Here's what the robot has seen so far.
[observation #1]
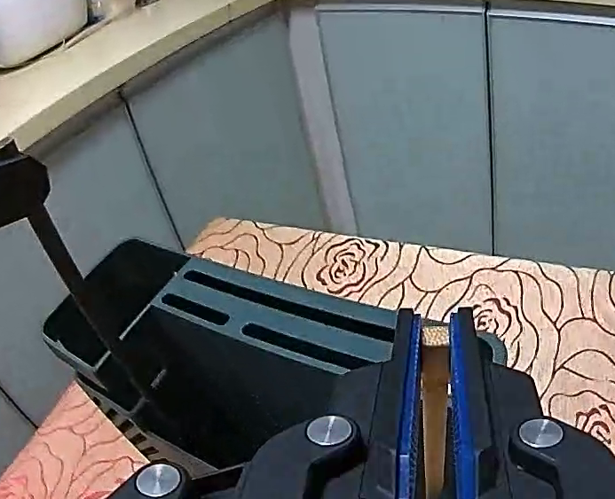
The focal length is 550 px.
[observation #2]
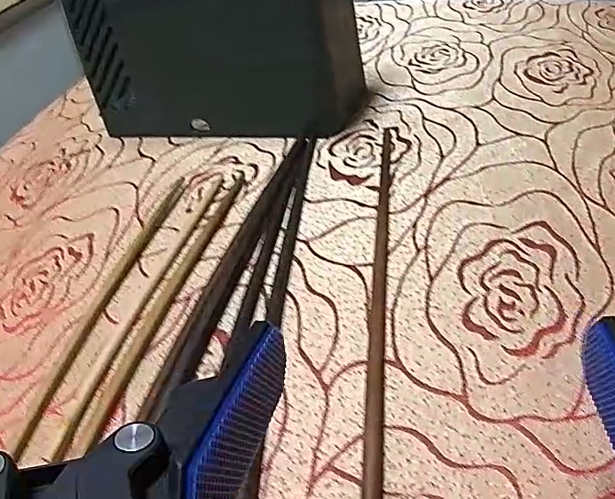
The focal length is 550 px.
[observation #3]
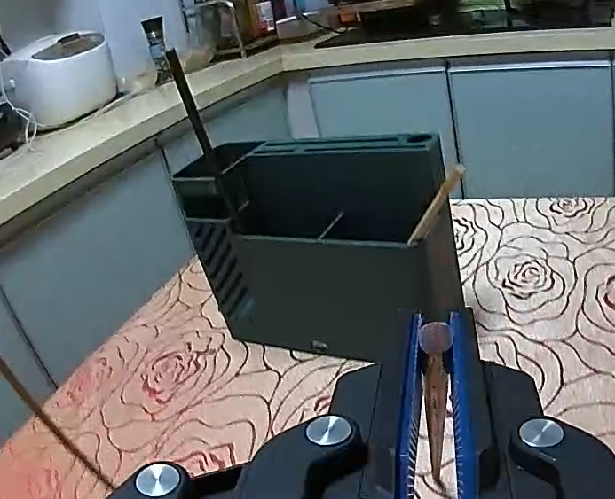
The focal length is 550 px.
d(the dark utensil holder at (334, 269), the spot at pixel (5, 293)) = 65.3 cm
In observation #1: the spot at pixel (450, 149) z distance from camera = 109.9 cm
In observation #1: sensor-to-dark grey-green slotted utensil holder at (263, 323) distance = 22.3 cm
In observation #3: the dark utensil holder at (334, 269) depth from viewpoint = 39.7 cm
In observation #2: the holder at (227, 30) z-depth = 32.1 cm
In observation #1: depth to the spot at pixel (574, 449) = 6.6 cm
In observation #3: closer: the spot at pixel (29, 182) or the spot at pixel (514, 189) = The spot at pixel (29, 182)
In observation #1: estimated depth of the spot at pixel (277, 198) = 125.1 cm
